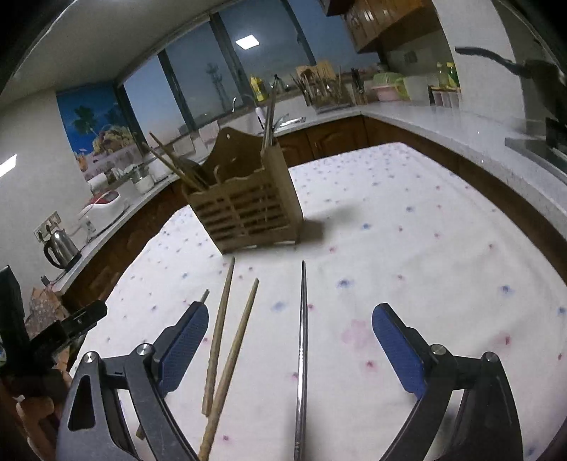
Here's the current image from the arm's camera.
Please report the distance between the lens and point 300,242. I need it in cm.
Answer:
31.2 centimeters.
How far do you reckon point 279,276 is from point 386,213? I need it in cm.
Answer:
17.6 centimeters.
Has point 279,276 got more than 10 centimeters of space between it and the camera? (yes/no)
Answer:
Yes.
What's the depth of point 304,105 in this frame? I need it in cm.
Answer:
151.7 centimeters.
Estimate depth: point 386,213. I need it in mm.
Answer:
291 millimeters.
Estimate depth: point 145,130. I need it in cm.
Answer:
182.7 centimeters.
